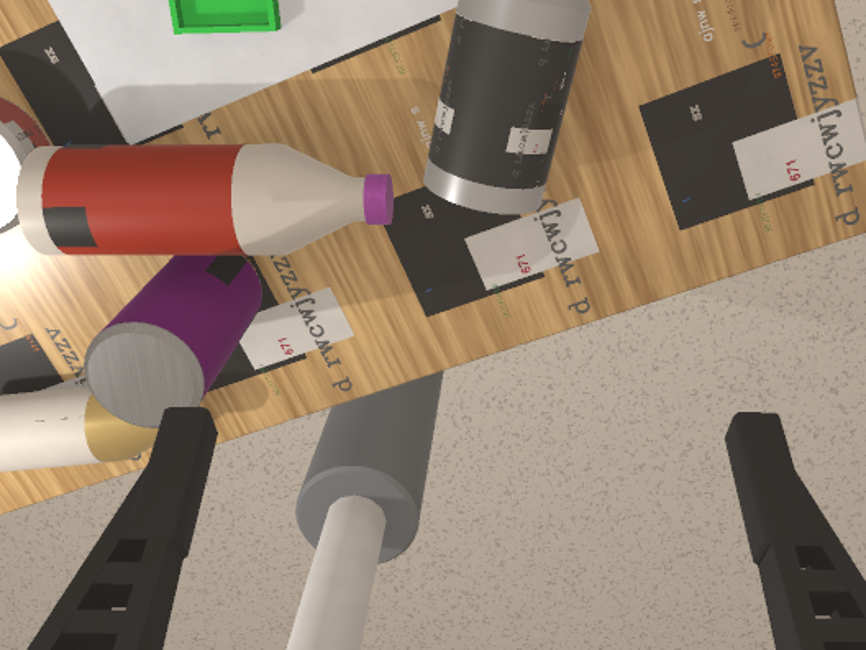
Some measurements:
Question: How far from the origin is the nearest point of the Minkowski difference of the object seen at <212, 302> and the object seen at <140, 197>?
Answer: 6 mm

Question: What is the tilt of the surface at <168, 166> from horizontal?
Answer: 55 deg

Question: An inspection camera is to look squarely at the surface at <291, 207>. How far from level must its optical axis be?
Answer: 62 deg

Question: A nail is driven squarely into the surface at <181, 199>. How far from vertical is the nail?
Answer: 20 deg

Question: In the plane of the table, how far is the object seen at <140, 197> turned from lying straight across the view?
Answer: 2 deg

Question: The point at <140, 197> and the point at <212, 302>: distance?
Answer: 72 mm

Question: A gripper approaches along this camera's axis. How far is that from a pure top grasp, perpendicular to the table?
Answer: 28 deg

